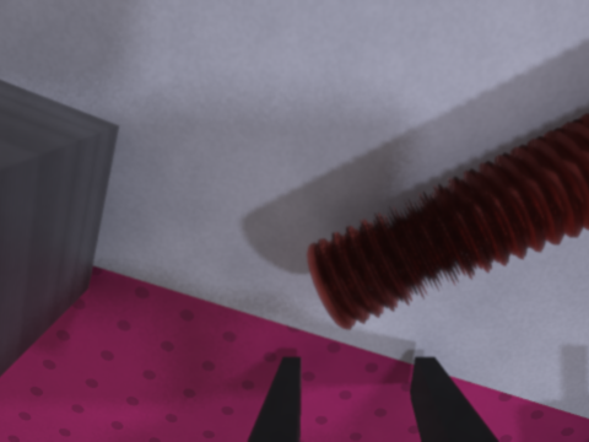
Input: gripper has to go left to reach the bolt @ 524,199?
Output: no
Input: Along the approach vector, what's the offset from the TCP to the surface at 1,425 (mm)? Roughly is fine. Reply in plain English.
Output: 7 millimeters from the fingertips.
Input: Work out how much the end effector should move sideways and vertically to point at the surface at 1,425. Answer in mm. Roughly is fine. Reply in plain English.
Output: Move 91 millimeters to the left and 24 millimeters down to align with the surface at 1,425.
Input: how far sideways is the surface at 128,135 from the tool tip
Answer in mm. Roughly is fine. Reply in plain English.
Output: Estimate: 42 millimeters to the left.
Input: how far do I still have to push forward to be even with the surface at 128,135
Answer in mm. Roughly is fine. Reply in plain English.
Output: 5 millimeters in the pointing direction.
